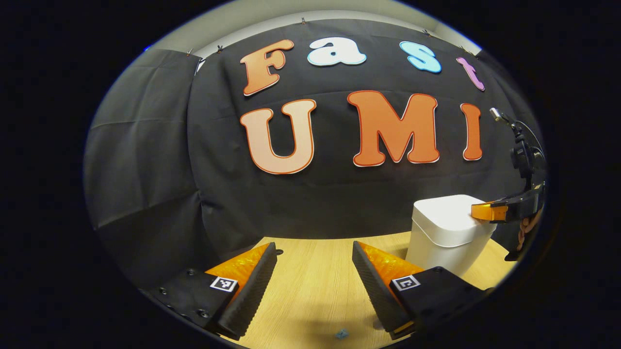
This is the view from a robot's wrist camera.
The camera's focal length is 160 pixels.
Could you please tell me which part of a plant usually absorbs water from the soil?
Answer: The roots
the spot at pixel (184,209) or the spot at pixel (229,106) nearer to camera
Answer: spot at pixel (184,209)
Range to the spot at pixel (289,178)? (Unit: cm) Number only.
Answer: 64.8
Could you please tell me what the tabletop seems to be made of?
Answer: The tabletop seems to be made of light-coloured wood or a wood-look material.
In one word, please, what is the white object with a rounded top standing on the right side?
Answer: Bin
How big is the depth gap between the spot at pixel (189,233) and the spot at pixel (272,286)? (Unit: cm) Number only.
Answer: 13.1
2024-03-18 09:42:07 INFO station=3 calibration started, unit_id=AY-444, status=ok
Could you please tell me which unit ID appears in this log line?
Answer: AY-444
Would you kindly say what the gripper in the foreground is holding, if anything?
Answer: Nothing; its jaws are empty.
distance camera the spot at (316,281)
(Unit: cm) Number only.
Answer: 41.8
